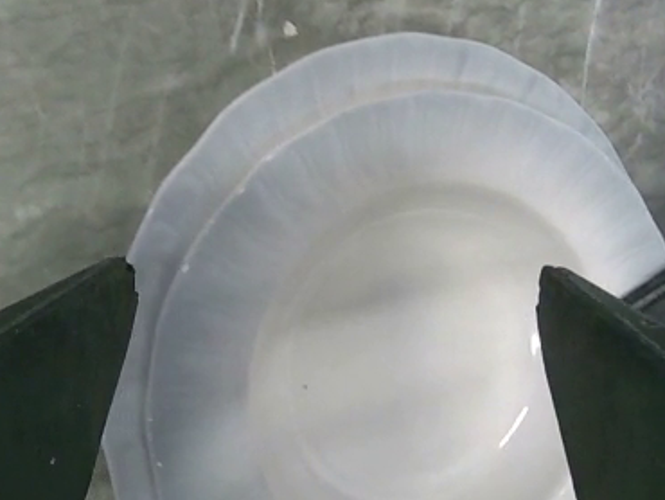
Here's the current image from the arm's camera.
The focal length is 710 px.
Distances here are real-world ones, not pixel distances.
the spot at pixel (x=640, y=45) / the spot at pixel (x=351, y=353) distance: 20.4 cm
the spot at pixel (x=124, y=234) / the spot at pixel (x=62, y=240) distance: 1.9 cm
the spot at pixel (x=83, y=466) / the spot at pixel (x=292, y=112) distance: 11.4 cm
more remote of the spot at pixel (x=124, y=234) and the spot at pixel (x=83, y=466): the spot at pixel (x=124, y=234)
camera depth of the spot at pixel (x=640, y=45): 31.7 cm
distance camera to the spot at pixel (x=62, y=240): 21.9 cm
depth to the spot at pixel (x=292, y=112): 20.5 cm
